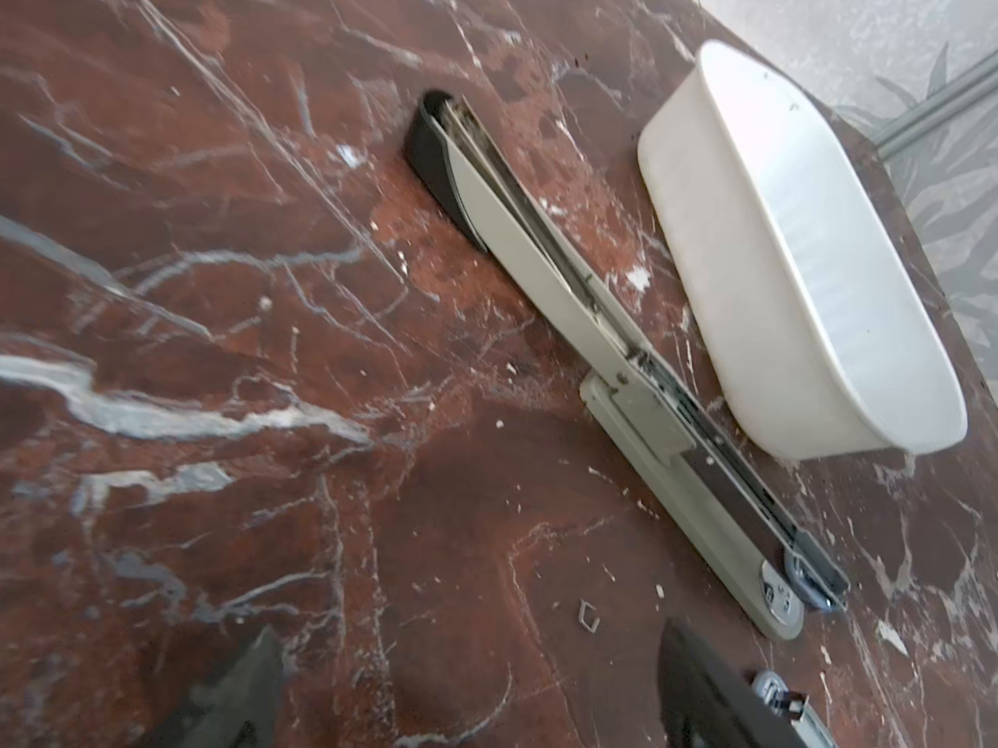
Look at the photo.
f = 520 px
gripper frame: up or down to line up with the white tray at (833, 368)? Move down.
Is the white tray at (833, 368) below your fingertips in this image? No.
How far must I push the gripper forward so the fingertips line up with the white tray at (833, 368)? About 14.4 cm.
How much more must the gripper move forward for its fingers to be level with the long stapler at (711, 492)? 12.0 cm ahead.
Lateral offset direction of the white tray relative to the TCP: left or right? Right for the white tray.
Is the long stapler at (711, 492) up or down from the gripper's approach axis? The gripper should go down.
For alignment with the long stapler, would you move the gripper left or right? I'd say right.
